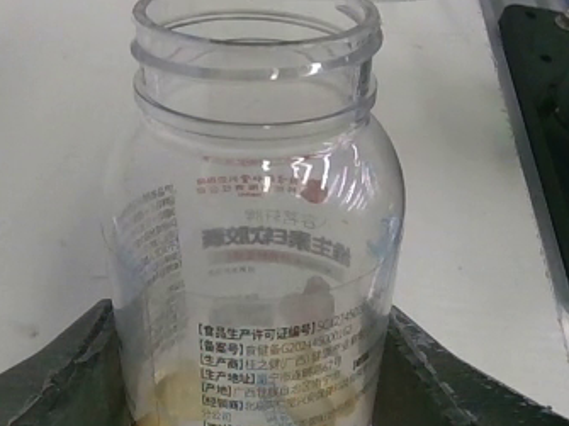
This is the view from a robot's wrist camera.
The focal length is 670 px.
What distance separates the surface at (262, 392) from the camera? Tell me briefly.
10.3 cm, roughly.
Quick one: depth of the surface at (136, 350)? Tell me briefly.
Somewhere near 10.9 cm.
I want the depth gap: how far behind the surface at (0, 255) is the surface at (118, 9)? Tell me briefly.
I'd say 10.2 cm.
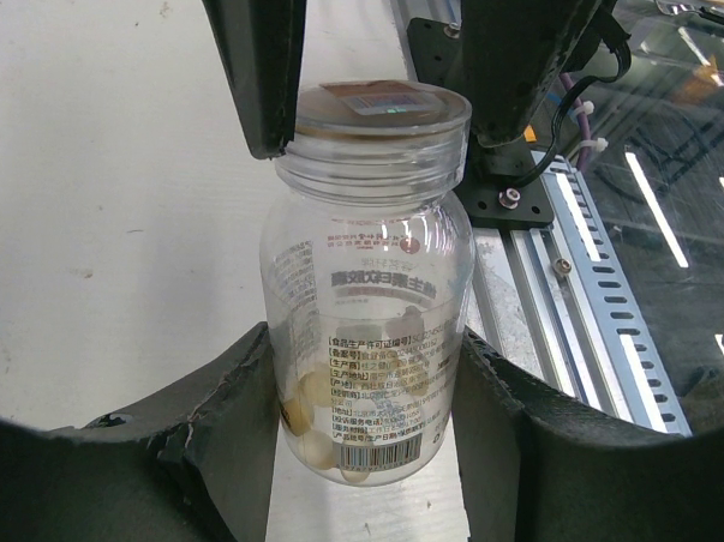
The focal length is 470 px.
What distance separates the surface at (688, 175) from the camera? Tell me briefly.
39.0 cm, roughly.
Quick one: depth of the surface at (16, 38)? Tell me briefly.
Somewhere near 26.4 cm.
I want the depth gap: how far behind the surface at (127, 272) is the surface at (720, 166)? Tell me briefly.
I'd say 19.9 cm.
